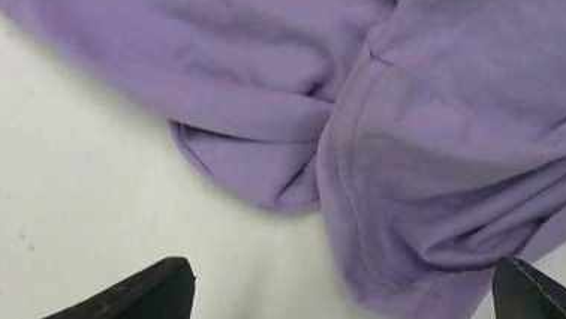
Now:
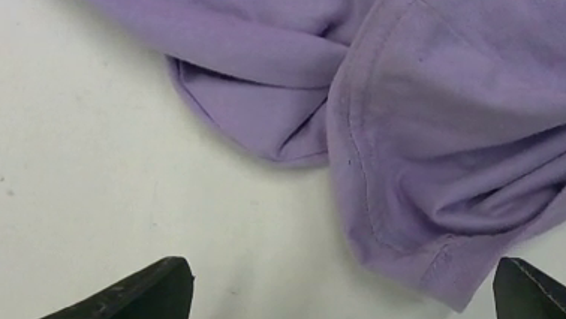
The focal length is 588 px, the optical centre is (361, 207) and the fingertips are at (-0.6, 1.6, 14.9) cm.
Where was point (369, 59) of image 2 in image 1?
[350, 119]
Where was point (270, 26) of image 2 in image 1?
[261, 88]
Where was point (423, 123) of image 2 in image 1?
[406, 170]
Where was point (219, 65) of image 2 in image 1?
[216, 126]
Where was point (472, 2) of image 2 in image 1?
[442, 64]
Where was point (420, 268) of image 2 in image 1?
[411, 305]
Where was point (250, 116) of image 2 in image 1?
[248, 169]
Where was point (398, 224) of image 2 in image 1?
[391, 263]
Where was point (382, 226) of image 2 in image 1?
[376, 266]
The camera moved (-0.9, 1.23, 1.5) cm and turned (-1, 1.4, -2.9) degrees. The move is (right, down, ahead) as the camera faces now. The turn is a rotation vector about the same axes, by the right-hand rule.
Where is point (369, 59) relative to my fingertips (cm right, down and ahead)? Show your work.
In image 1: (350, 119)
Lens distortion: small
Corrected for the turn = (350, 119) rotated by (1, -1.4, 2.9) degrees = (340, 108)
Disparity in y = 108 − 59 = 49 px
Pixels from centre = 108 − 207 = -99 px
Depth = (focal length × move down − pixels from centre × move ahead) / disparity = (588 × 1.23 − (-99) × 1.5) / 49 = (723.24 − (-148.5)) / 49 = 871.74 / 49 = 17.8 cm
Right of the camera = (x − centre x) × depth / focal length = (369 − 361) × 17.8 / 588 = 0.2 cm
Down from the camera = (y − centre y) × depth / focal length = (59 − 207) × 17.8 / 588 = -4.5 cm
Offset = (right, down, depth) − fingertips = (0.2, -4.5, 17.8) − (-0.6, 1.6, 14.9) = (0.8, -6.1, 2.9) cm
Between the fingers? no
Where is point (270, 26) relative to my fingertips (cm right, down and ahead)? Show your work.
In image 1: (261, 88)
Lens distortion: small
Corrected for the turn = (261, 88) rotated by (1, -1.4, 2.9) degrees = (252, 71)
Disparity in y = 71 − 26 = 45 px
Pixels from centre = 71 − 207 = -136 px
Depth = (focal length × move down − pixels from centre × move ahead) / disparity = (588 × 1.23 − (-136) × 1.5) / 45 = (723.24 − (-204)) / 45 = 927.24 / 45 = 20.6 cm
Right of the camera = (x − centre x) × depth / focal length = (270 − 361) × 20.6 / 588 = -3.2 cm
Down from the camera = (y − centre y) × depth / focal length = (26 − 207) × 20.6 / 588 = -6.3 cm
Offset = (right, down, depth) − fingertips = (-3.2, -6.3, 20.6) − (-0.6, 1.6, 14.9) = (-2.6, -7.9, 5.7) cm
Between the fingers? no
